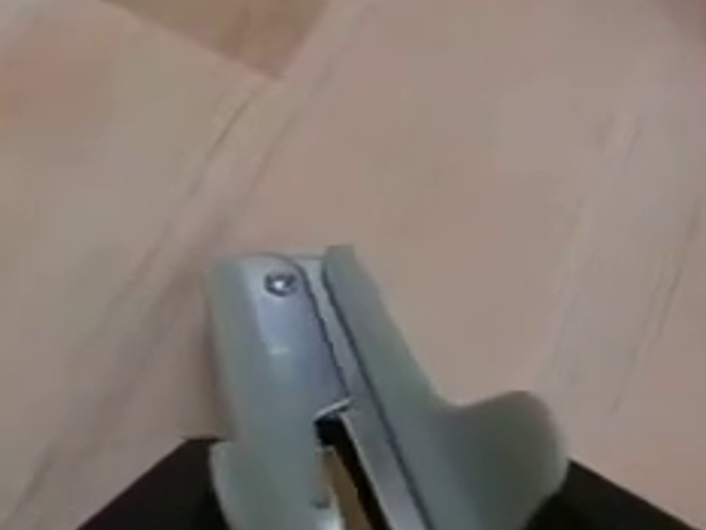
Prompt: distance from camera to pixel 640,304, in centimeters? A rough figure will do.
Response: 14 cm.

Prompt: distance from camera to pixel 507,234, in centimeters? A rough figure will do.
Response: 14 cm.

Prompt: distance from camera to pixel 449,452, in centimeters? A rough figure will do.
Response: 10 cm.

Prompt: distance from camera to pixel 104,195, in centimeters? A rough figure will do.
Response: 14 cm.

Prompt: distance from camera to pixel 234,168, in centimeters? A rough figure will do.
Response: 14 cm.

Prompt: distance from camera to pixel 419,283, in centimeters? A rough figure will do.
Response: 14 cm.

